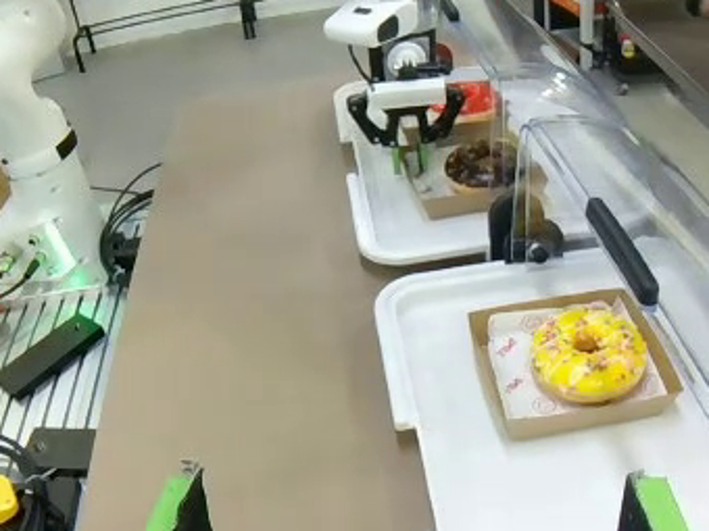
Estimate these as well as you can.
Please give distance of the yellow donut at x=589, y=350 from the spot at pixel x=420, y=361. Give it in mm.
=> A straight line from the yellow donut at x=589, y=350 to the spot at pixel x=420, y=361 would be 141 mm long.
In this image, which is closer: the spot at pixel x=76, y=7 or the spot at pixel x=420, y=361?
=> The spot at pixel x=76, y=7 and the spot at pixel x=420, y=361 differ in depth, and the closer of them is the spot at pixel x=420, y=361.
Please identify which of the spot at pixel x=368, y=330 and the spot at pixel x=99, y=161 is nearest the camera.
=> From the camera's viewpoint, the closer of the spot at pixel x=368, y=330 and the spot at pixel x=99, y=161 is the spot at pixel x=368, y=330.
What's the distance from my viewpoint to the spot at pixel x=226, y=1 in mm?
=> The spot at pixel x=226, y=1 sits 4012 mm from the camera.
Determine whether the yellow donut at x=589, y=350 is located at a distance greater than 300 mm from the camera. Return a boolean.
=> True
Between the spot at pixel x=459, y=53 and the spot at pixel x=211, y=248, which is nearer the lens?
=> Of the spot at pixel x=211, y=248 and the spot at pixel x=459, y=53, the shallower in depth is the spot at pixel x=211, y=248.
